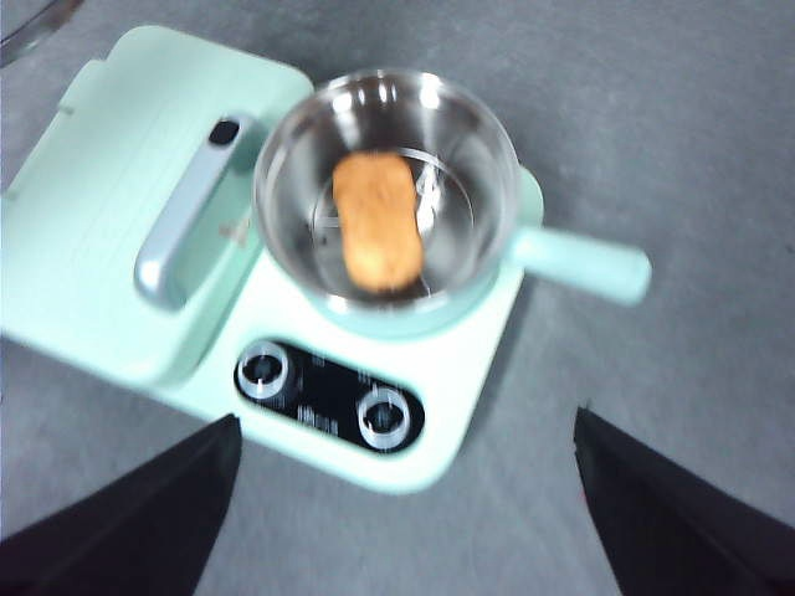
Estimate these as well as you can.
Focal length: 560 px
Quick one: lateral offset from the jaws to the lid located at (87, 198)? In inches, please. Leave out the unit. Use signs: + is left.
+8.6

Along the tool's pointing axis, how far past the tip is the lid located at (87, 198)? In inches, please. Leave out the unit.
11.0

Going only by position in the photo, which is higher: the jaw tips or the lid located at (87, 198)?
the lid located at (87, 198)

